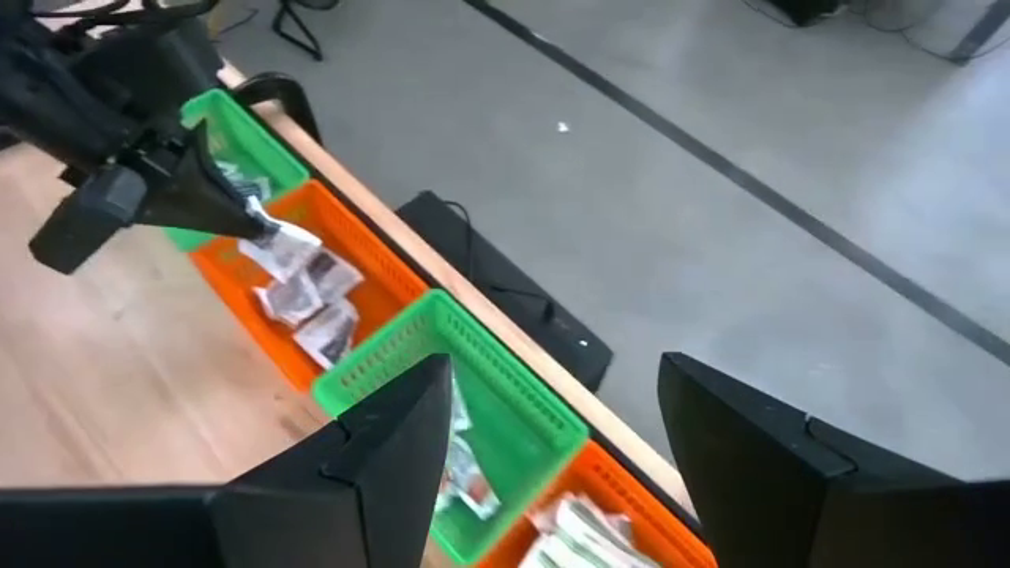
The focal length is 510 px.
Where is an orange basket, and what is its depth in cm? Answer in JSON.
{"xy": [310, 207], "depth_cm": 43.0}
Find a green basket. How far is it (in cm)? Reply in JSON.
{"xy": [527, 436], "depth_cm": 37.7}
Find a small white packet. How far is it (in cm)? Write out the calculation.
Location: (324, 336)
Opposite edges: (309, 354), (355, 309)
Apparent size = √((355 − 309)² + (354 − 309)²) = 64 px
Real size ≈ 4.9 cm
Distance from the camera = focal length × real size / apparent size = 510 × 4.9 / 64 = 39.0 cm
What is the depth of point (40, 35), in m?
0.257
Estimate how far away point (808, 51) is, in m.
2.116
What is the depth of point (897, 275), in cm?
155.1
